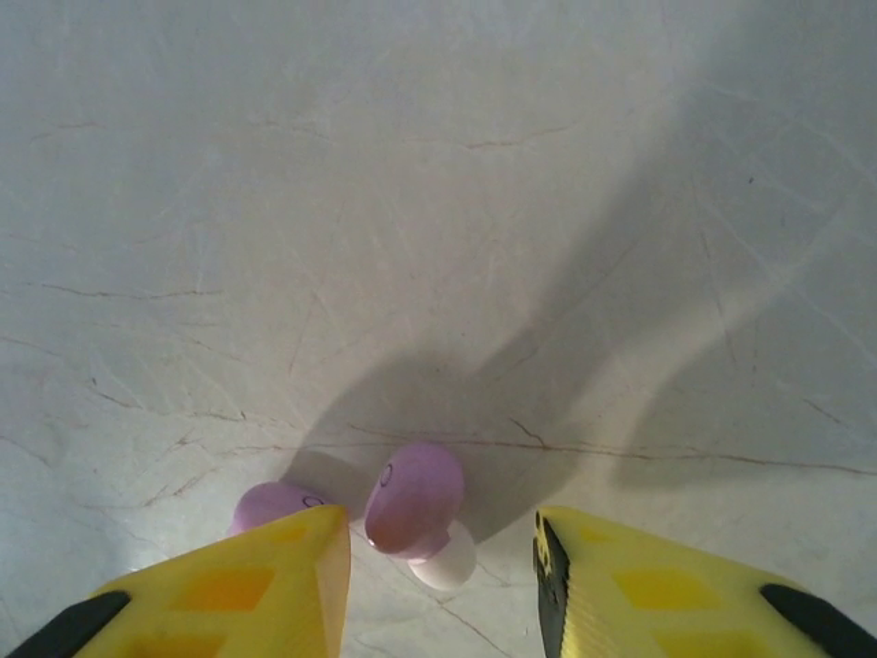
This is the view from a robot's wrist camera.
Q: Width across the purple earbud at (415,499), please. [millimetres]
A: ~16 millimetres
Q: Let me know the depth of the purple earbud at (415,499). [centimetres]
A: ~9.2 centimetres
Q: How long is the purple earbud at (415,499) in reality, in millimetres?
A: ~26 millimetres
